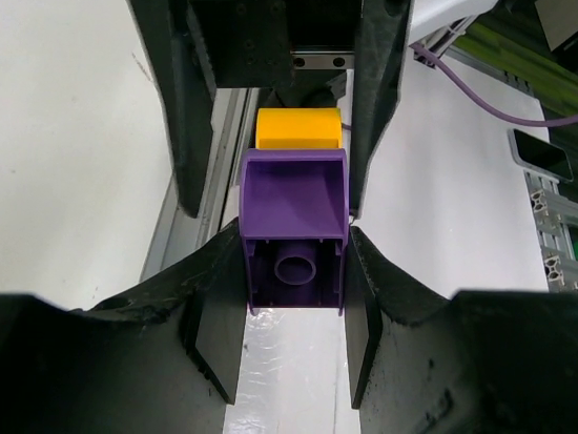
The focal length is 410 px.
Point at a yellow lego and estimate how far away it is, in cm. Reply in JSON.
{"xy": [284, 128], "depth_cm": 15.2}
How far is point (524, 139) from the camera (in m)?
0.765
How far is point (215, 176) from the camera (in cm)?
48.2
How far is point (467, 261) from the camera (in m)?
0.581
